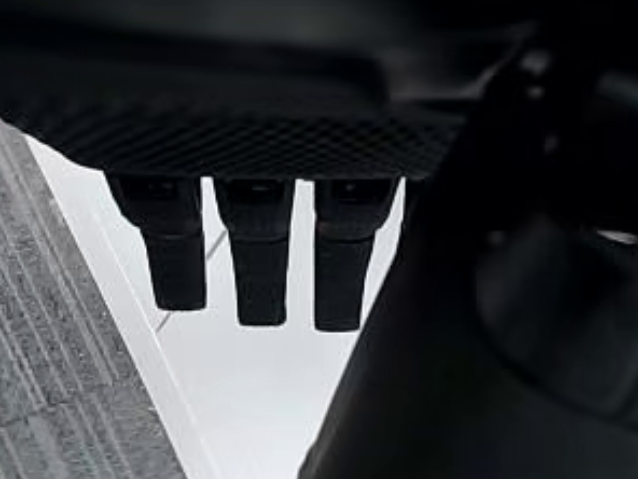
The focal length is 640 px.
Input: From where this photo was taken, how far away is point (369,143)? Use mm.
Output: Close to 75 mm.
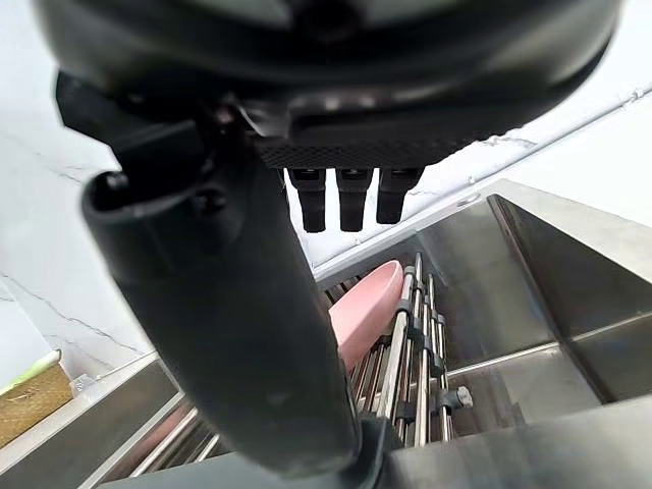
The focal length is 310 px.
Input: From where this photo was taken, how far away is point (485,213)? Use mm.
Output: Close to 353 mm.
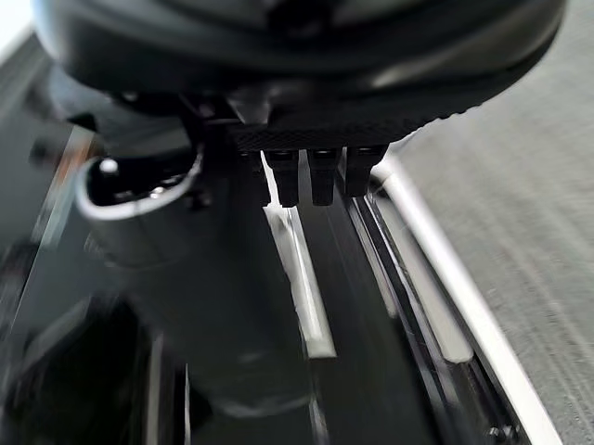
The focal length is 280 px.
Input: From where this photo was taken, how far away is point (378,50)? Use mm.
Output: Close to 43 mm.
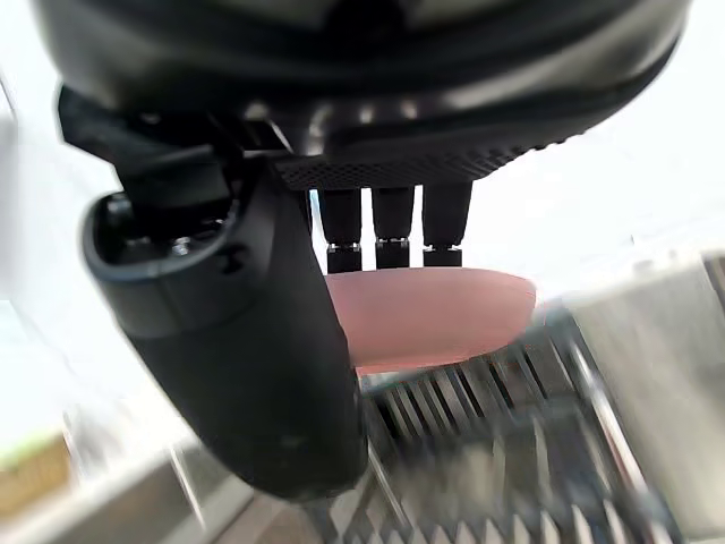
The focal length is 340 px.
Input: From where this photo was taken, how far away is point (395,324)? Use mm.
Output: Close to 88 mm.
